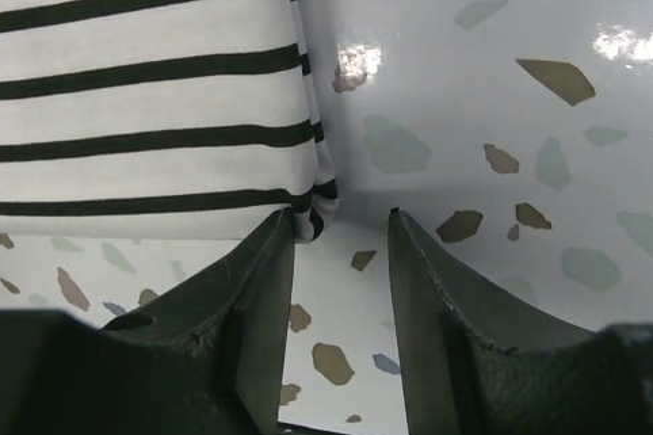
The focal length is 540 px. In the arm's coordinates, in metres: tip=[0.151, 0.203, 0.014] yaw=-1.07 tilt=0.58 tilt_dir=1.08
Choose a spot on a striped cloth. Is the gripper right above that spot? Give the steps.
Striped cloth: pixel (107, 83)
Where the gripper would land: (348, 212)
Offset right in the image: about -0.064 m
Offset up in the image: about 0.037 m
Image right, in the arm's axes = (cos(yaw), sin(yaw)) = (cos(-1.07), sin(-1.07)) = (0.480, -0.877)
Image up, in the arm's axes = (-sin(yaw), cos(yaw)) = (0.877, 0.480)
Move = offset right * image right + offset up * image up = -0.064 * (0.480, -0.877) + 0.037 * (0.877, 0.480) = (0.002, 0.074) m
New position = tip + move = (0.151, 0.203) + (0.002, 0.074) = (0.153, 0.277) m
Distance to move = sqrt(0.002^2 + 0.074^2) = 0.074 m
Lined up (within 0.02 m)? 0.074 >= 0.02, so no
